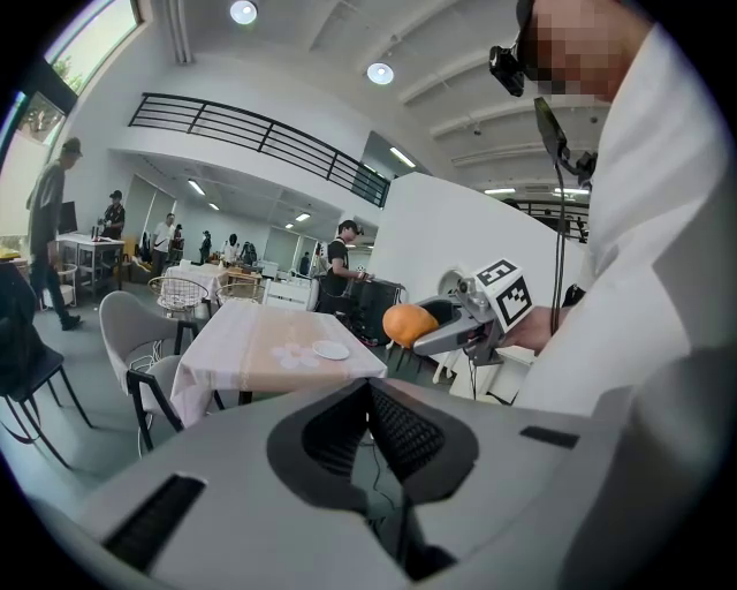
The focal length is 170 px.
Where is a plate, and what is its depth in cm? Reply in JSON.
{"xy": [331, 352], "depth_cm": 66.4}
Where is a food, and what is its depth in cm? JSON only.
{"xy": [405, 324], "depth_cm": 22.5}
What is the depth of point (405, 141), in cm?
388.5
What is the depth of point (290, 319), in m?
0.894
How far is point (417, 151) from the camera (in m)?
4.199
